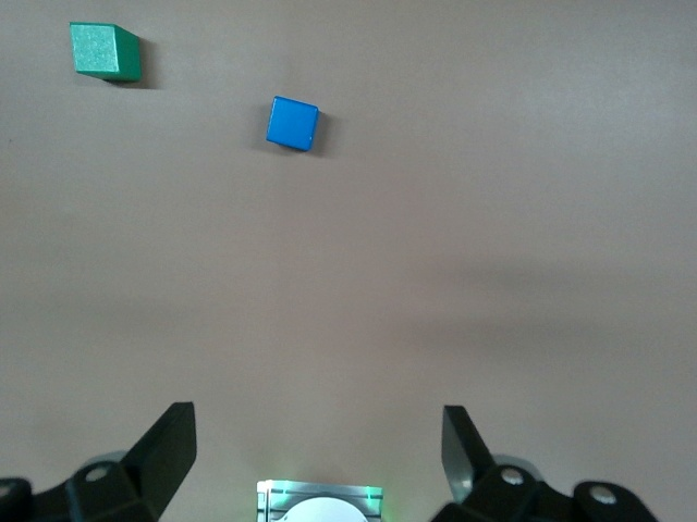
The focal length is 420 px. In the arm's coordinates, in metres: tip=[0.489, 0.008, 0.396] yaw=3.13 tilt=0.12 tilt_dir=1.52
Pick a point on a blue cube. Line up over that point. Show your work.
Blue cube: pixel (294, 119)
Going straight down, the gripper lands at: (341, 238)
Gap right in the image ≈ -0.050 m
Gap up in the image ≈ 0.145 m
Image right, in the arm's axes = (cos(yaw), sin(yaw)) = (cos(3.13), sin(3.13)) = (-1.000, 0.012)
Image up, in the arm's axes = (-sin(yaw), cos(yaw)) = (-0.012, -1.000)
Move = gap right * image right + gap up * image up = -0.050 * (-1.000, 0.012) + 0.145 * (-0.012, -1.000) = (0.048, -0.146) m
Goal = tip + move = (0.489, 0.008) + (0.048, -0.146) = (0.537, -0.138) m
Length of the move = sqrt(0.048^2 + (-0.146)^2) = 0.154 m
Lined up before moving (within 0.02 m)? 0.154 >= 0.02, so no
